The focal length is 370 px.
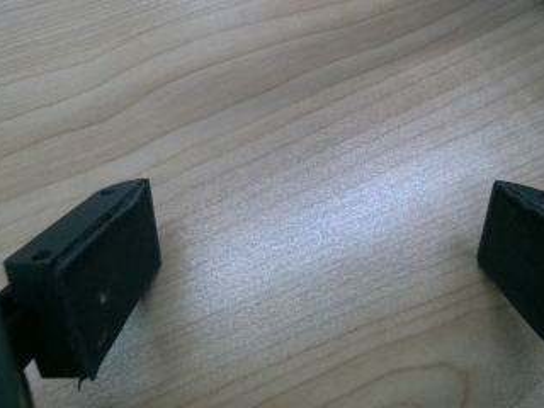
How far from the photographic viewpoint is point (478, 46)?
130mm

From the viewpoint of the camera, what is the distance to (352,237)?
10.6 cm

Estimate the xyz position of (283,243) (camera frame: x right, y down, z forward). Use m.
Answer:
(0.003, 0.011, 0.106)

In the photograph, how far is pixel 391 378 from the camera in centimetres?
9.2

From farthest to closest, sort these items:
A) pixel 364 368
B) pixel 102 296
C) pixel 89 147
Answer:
pixel 89 147, pixel 364 368, pixel 102 296

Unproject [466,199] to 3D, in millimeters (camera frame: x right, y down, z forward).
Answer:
(59, -1, 109)

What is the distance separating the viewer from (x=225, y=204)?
11.1 cm

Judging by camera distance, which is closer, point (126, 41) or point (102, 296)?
point (102, 296)

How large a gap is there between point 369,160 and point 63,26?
0.400ft

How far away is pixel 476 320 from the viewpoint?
9.6cm

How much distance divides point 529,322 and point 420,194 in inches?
1.79

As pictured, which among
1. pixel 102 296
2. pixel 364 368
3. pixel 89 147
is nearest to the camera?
pixel 102 296

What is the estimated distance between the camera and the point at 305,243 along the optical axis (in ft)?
0.35

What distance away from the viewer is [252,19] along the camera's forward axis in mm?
138

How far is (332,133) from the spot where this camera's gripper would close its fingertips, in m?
0.03

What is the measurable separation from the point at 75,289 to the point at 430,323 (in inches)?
3.32

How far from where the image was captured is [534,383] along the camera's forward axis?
0.297ft

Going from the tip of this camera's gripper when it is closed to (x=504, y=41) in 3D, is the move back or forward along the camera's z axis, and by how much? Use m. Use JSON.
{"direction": "forward", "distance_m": 0.020}

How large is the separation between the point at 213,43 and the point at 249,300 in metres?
0.09

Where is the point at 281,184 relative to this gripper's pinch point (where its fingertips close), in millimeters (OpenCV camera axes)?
(-14, -8, 2)

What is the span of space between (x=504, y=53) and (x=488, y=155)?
4.5cm

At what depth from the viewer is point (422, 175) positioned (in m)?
0.11

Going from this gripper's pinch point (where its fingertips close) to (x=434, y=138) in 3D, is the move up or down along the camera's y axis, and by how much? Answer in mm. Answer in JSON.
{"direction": "up", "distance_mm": 23}

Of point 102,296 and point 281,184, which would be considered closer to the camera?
point 102,296

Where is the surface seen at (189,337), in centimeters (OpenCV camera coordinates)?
(-2.1, 3.5, 9.8)

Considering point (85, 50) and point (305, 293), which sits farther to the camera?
point (85, 50)
